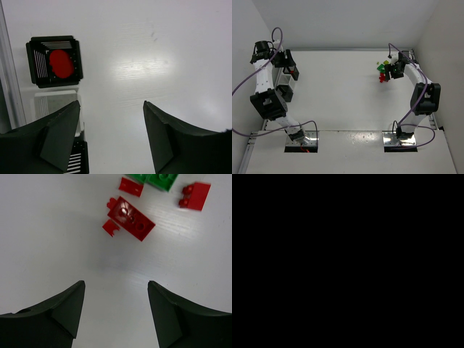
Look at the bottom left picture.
Query: how much left or right till im lined up with the large red brick at (131,218)
Use mm. Just the number. Positive means right.
Result: 22
